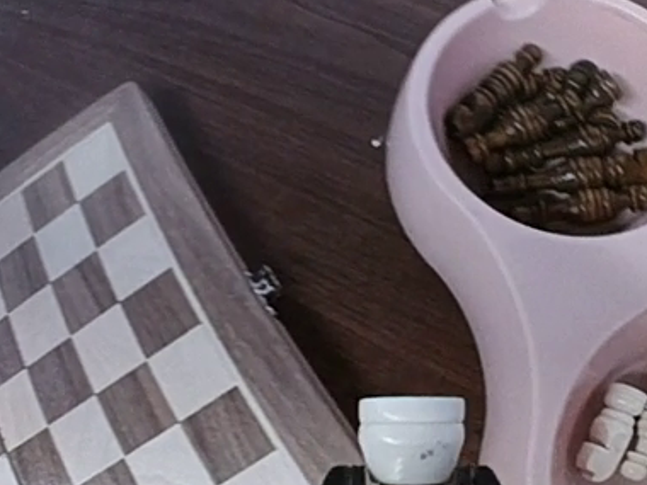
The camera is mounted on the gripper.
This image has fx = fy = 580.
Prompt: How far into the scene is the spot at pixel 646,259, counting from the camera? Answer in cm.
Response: Approximately 18.3 cm

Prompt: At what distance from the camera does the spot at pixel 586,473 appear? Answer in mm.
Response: Approximately 191 mm

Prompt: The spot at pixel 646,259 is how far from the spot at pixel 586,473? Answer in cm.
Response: Approximately 8.4 cm

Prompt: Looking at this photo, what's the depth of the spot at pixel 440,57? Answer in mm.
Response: Approximately 235 mm

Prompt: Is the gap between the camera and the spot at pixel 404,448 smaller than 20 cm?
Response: Yes

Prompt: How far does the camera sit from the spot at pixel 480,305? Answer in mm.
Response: Approximately 219 mm

